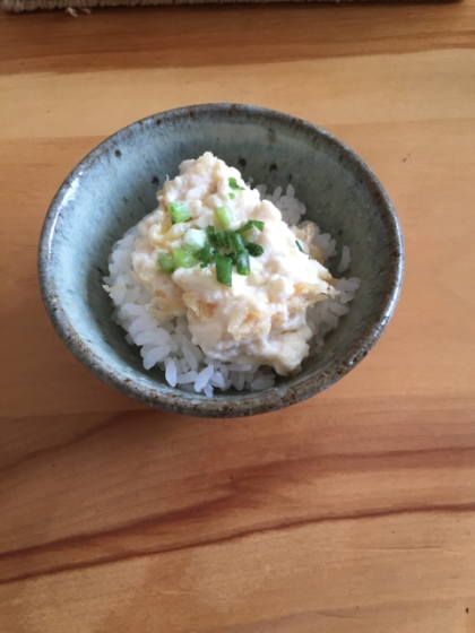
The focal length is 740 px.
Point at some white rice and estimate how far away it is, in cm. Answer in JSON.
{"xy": [176, 331], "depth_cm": 26.9}
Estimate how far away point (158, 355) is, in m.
0.263
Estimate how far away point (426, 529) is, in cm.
26.2
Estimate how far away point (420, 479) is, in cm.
26.9
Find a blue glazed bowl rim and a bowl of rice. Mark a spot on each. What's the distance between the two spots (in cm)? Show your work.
Blue glazed bowl rim: at (244, 398), depth ≈ 23.3 cm
Bowl of rice: at (222, 260), depth ≈ 25.2 cm
Gap across the image ≈ 4.5 cm
Depth gap = 25.2 − 23.3 = 1.9 cm
Straight-line distance = √(gap across the image² + depth gap²) = √(4.5² + 1.9²) = 4.9 cm
